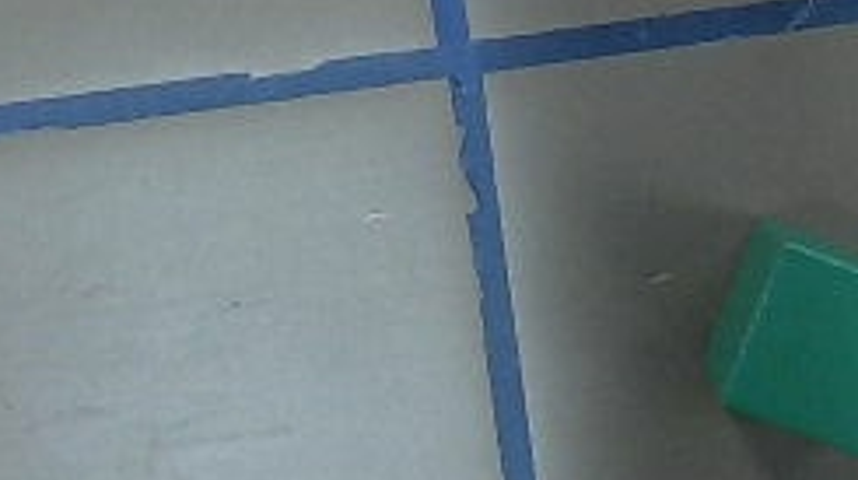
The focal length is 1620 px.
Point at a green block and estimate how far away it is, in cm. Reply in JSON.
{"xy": [824, 338], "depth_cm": 44.2}
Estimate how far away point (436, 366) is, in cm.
49.4
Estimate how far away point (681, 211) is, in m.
0.492
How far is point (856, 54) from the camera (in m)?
0.489
